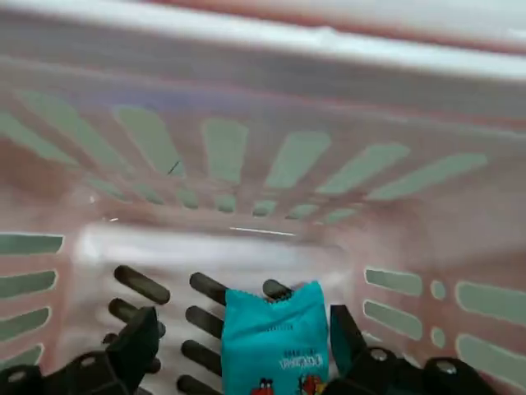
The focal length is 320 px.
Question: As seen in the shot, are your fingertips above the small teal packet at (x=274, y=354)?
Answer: yes

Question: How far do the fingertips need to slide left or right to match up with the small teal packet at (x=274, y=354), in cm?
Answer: 1.4 to the right

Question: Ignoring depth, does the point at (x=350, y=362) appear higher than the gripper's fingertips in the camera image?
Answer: no

